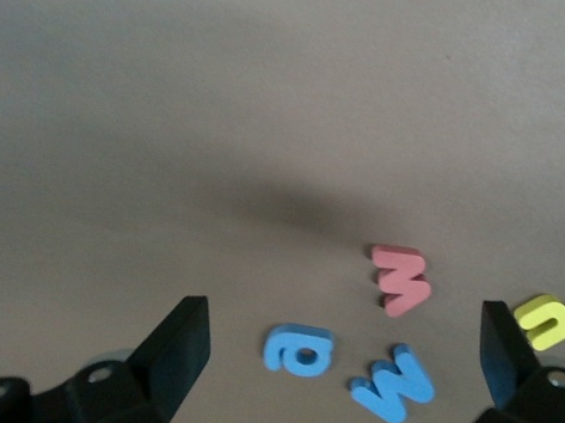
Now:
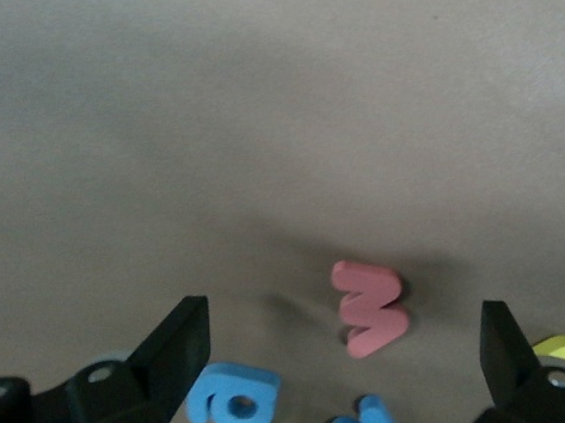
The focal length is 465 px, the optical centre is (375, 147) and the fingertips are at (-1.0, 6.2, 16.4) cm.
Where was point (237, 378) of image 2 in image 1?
[300, 335]
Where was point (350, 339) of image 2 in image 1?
[386, 303]
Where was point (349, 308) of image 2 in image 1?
[386, 281]
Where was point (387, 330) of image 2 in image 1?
[415, 296]
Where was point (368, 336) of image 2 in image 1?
[400, 301]
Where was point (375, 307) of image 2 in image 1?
[406, 279]
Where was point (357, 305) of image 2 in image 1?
[392, 278]
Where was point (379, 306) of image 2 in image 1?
[408, 278]
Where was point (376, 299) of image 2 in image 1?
[406, 273]
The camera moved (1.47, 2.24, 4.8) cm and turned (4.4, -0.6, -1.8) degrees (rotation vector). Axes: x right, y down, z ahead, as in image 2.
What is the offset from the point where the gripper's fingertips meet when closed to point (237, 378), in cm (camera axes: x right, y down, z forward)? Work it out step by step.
Same point in image 1: (300, 335)
Lens distortion: small
With the camera's turn undone = (300, 335) rotated by (-4.4, 0.6, 1.8) degrees = (296, 375)
Disparity in x = 296 - 237 = 59 px
Pixels from centre = 296 - 375 = -79 px
Depth = (focal length * move right - pixels from centre * move ahead) / disparity = (465 * 1.47 - (-79) * 4.8) / 59 = (683.55 - (-379.2)) / 59 = 1062.75 / 59 = 18.0 cm
Right of the camera = (x - centre x) * depth / focal length = (237 - 375) * 18.0 / 465 = -5.3 cm
Down from the camera = (y - centre y) * depth / focal length = (378 - 147) * 18.0 / 465 = 8.9 cm
Offset = (right, down, depth) - fingertips = (-5.3, 8.9, 18.0) - (-1.0, 6.2, 16.4) = (-4.3, 2.7, 1.6) cm
Between the fingers? no
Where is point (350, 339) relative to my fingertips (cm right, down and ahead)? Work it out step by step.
Same point in image 1: (386, 303)
Lens distortion: small
With the camera's turn undone = (386, 303) rotated by (-4.4, 0.6, 1.8) degrees = (386, 344)
Disparity in x = 386 - 350 = 36 px
Pixels from centre = 386 - 375 = 11 px
Depth = (focal length * move right - pixels from centre * move ahead) / disparity = (465 * 1.47 - 11 * 4.8) / 36 = (683.55 - 52.8) / 36 = 630.75 / 36 = 17.5 cm
Right of the camera = (x - centre x) * depth / focal length = (350 - 375) * 17.5 / 465 = -0.9 cm
Down from the camera = (y - centre y) * depth / focal length = (339 - 147) * 17.5 / 465 = 7.2 cm
Offset = (right, down, depth) - fingertips = (-0.9, 7.2, 17.5) - (-1.0, 6.2, 16.4) = (0.1, 1.0, 1.1) cm
Between the fingers? maybe
